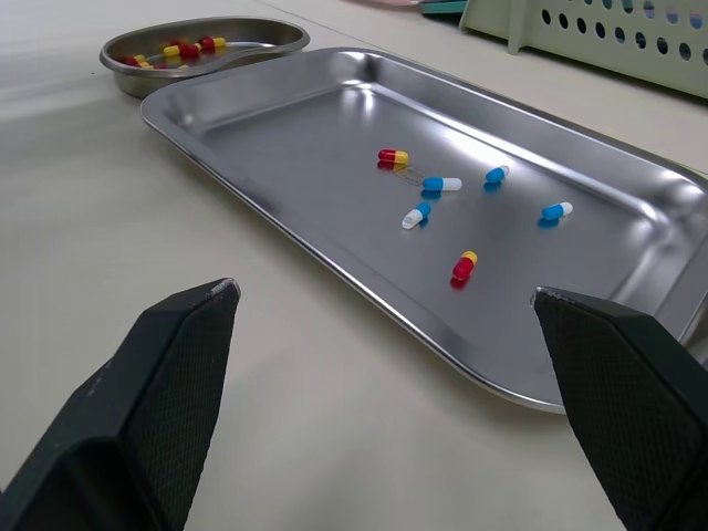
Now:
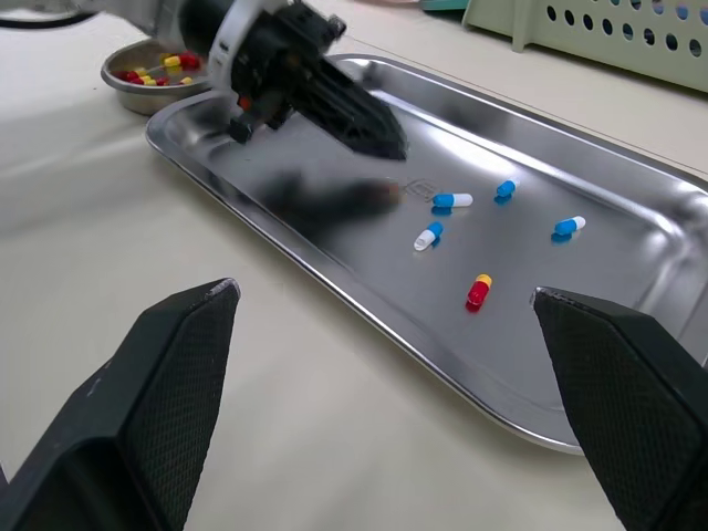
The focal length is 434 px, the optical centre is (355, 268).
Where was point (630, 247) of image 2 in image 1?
[615, 233]
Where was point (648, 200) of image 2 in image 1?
[634, 189]
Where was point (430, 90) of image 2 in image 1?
[424, 82]
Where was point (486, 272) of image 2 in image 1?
[472, 249]
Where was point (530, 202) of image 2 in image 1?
[519, 189]
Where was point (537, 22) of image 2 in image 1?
[532, 26]
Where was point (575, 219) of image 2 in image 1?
[562, 205]
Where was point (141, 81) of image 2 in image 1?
[139, 65]
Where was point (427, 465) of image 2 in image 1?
[407, 426]
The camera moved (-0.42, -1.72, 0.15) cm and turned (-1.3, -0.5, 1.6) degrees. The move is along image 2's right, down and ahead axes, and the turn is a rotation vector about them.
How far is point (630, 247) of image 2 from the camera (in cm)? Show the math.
Match in image 1: (615, 233)
Lens distortion: small
Corrected for the turn = (615, 233) rotated by (1.3, 0.5, -1.6) degrees = (620, 215)
Shift in y = 215 − 247 = -32 px
Pixels from centre = 215 − 268 = -53 px
Depth = (focal length × move down − pixels from centre × move ahead) / shift = (434 × (-1.72) − (-53) × 0.15) / (-32) = (-746.48 − (-7.95)) / (-32) = -738.53 / (-32) = 23.1 cm
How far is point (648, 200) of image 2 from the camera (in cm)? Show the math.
Match in image 1: (634, 189)
Lens distortion: small
Corrected for the turn = (634, 189) rotated by (1.3, 0.5, -1.6) degrees = (638, 170)
Shift in y = 170 − 200 = -30 px
Pixels from centre = 170 − 268 = -98 px
Depth = (focal length × move down − pixels from centre × move ahead) / shift = (434 × (-1.72) − (-98) × 0.15) / (-30) = (-746.48 − (-14.7)) / (-30) = -731.78 / (-30) = 24.4 cm
